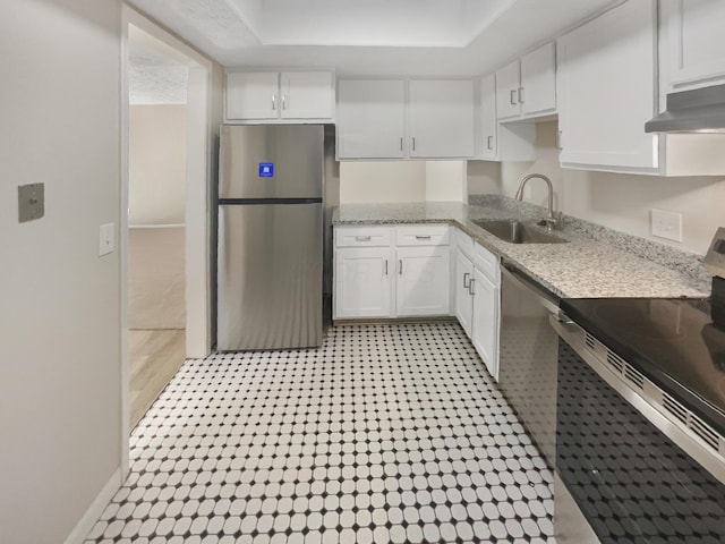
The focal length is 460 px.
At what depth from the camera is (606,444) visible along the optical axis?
1.26 m

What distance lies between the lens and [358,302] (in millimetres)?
3713

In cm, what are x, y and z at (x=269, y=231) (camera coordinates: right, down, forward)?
(-65, -28, 320)

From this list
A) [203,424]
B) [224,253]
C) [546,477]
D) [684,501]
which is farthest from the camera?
[224,253]

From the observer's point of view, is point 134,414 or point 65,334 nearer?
point 65,334

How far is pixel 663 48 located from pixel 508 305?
1.22 metres

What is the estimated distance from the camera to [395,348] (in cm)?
339

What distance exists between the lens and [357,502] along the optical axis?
1.80m

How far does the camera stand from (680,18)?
1474 mm

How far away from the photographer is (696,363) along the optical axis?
107 centimetres

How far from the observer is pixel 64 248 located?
4.88 ft

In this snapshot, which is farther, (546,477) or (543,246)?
(543,246)

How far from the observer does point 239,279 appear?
10.6 feet

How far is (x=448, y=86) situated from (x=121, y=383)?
328 cm

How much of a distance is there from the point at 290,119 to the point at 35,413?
2677 mm

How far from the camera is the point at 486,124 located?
12.2ft

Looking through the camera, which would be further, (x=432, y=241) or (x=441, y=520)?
(x=432, y=241)

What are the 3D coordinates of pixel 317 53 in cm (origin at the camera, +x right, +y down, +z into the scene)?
(-30, -145, 304)

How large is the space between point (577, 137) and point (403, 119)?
1.90 metres

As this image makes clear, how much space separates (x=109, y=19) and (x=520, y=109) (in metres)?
2.30

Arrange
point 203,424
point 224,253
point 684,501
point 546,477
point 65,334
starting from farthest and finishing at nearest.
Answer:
1. point 224,253
2. point 203,424
3. point 546,477
4. point 65,334
5. point 684,501

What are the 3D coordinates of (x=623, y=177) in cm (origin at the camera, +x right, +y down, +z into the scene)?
(133, -48, 233)

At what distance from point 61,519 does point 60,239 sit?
0.91 meters
